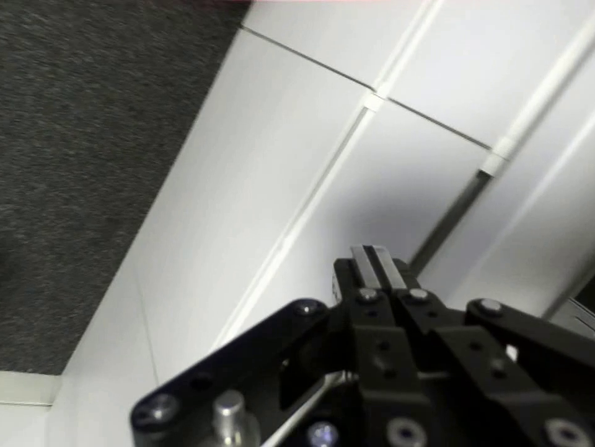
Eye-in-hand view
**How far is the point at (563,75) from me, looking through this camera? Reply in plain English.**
It's about 395 mm away.

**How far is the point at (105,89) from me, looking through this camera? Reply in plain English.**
It's about 1057 mm away.

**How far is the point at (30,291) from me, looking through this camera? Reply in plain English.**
It's about 1254 mm away.

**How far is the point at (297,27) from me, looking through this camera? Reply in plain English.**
It's about 848 mm away.

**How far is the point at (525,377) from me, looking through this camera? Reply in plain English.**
It's about 93 mm away.

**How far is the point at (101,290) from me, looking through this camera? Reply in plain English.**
It's about 1335 mm away.

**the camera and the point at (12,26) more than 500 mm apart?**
yep

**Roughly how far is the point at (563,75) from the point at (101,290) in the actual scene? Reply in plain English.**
About 1281 mm.

